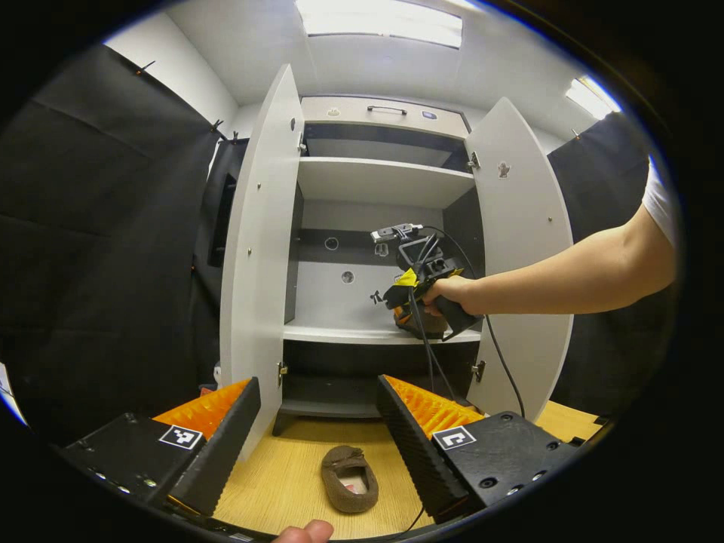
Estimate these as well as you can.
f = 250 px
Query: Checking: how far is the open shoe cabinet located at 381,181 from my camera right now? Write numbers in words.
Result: fifty-nine centimetres
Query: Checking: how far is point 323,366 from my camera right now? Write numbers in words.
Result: sixty-five centimetres
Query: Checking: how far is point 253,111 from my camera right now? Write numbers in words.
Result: one hundred thirty-six centimetres
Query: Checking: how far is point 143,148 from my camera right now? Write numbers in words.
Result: forty-two centimetres
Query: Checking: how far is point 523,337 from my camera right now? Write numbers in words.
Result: thirty-five centimetres
